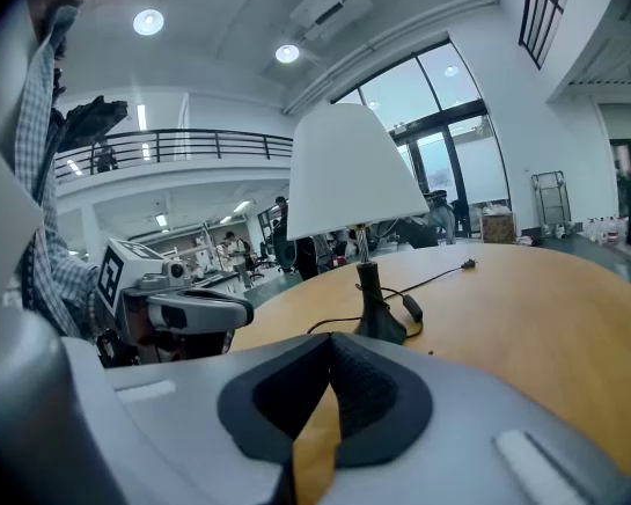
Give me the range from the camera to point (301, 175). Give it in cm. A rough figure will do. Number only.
21

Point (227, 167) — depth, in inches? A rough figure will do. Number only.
127

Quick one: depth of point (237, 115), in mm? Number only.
3270

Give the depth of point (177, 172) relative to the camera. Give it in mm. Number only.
2673

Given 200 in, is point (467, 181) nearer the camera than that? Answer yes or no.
Yes

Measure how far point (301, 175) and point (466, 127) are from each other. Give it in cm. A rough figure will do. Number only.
413

